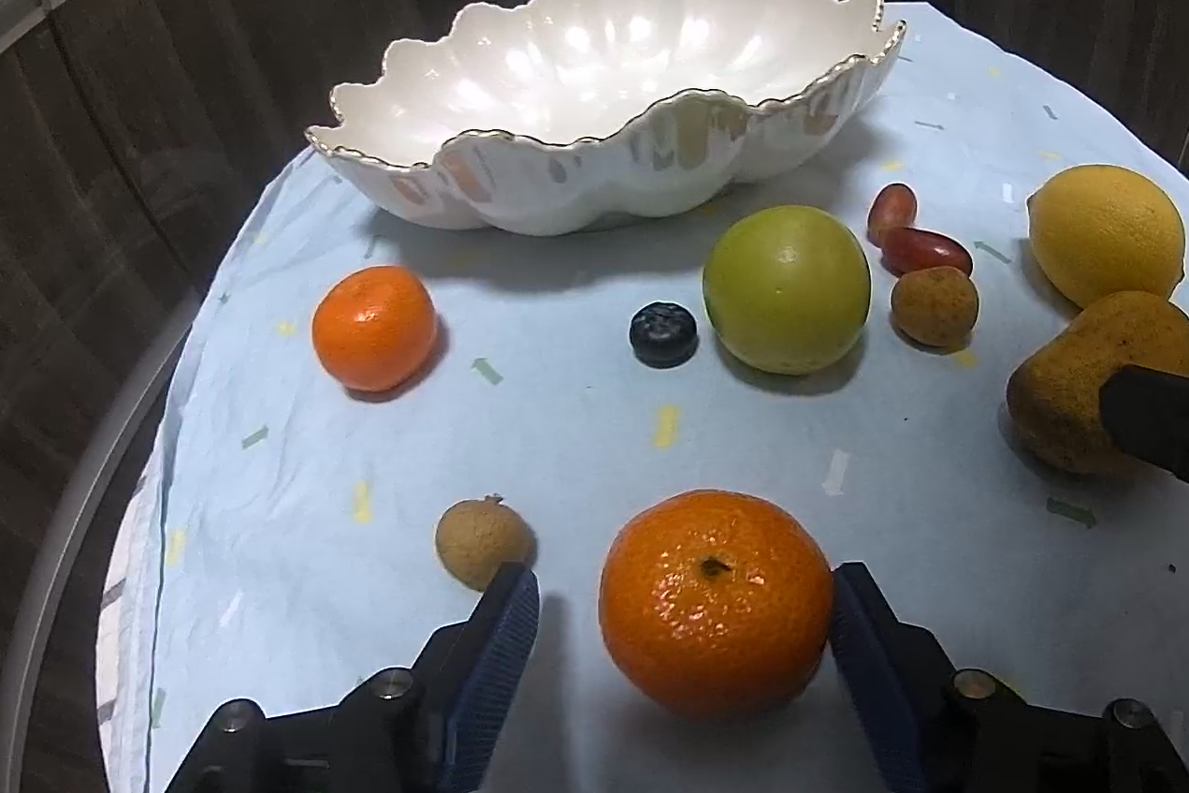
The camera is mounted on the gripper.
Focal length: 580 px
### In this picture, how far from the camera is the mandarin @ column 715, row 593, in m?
0.096 m

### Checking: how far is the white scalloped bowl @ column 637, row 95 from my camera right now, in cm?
29.7 cm

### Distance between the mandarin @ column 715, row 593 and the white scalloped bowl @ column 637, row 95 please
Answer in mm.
302 mm

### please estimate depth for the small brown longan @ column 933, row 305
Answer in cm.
15.7 cm

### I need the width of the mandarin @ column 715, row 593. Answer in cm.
4.3 cm

